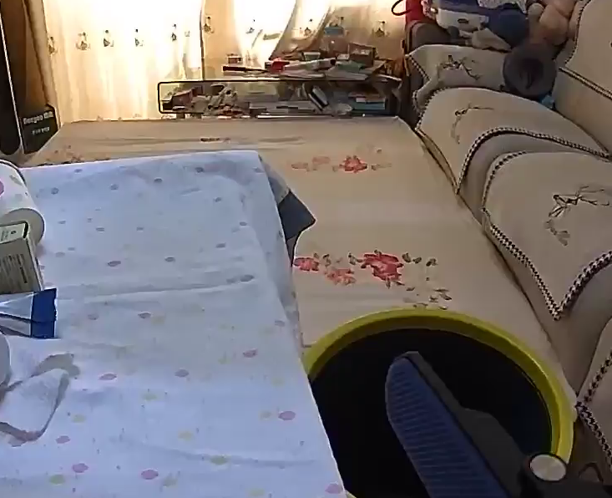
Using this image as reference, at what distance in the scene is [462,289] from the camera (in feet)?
4.275

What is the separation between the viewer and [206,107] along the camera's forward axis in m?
2.563

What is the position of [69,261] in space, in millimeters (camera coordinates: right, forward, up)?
(-209, 424, -12)

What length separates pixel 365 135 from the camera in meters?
2.272

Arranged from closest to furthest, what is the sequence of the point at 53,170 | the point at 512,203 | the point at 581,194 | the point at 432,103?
the point at 53,170
the point at 581,194
the point at 512,203
the point at 432,103

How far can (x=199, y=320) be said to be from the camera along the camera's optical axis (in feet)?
1.215

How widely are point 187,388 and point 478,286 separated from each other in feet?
3.718

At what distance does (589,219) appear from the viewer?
1.037 m

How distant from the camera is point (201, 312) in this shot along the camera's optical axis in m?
0.379

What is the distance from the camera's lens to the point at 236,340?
0.357 meters

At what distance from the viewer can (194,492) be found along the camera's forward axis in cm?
24.9

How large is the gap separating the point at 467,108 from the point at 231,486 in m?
1.732

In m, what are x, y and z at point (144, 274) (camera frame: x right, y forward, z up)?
(-0.134, 0.415, -0.022)

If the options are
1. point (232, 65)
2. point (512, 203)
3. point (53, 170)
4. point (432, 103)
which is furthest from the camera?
point (232, 65)

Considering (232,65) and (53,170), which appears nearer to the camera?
(53,170)

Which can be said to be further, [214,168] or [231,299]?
[214,168]

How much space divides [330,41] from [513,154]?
161.2cm

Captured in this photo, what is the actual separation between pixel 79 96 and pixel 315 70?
139.0 centimetres

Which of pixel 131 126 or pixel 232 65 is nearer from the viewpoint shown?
pixel 131 126

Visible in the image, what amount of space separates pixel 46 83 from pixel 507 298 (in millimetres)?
2663

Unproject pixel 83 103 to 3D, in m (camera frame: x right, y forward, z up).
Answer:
(-1.286, 2.743, 0.866)

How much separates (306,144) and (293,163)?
219 mm

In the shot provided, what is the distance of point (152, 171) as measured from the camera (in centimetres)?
55.5
